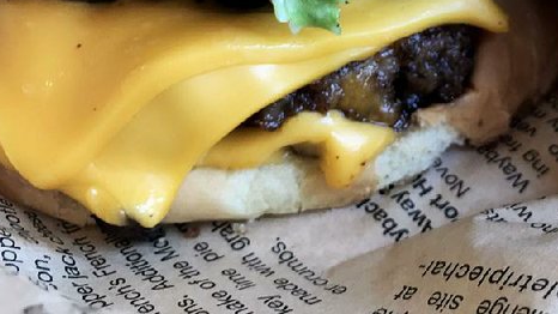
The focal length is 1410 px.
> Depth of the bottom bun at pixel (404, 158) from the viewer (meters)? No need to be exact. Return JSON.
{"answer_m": 0.25}
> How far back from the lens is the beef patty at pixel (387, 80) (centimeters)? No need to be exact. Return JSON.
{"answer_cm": 25}
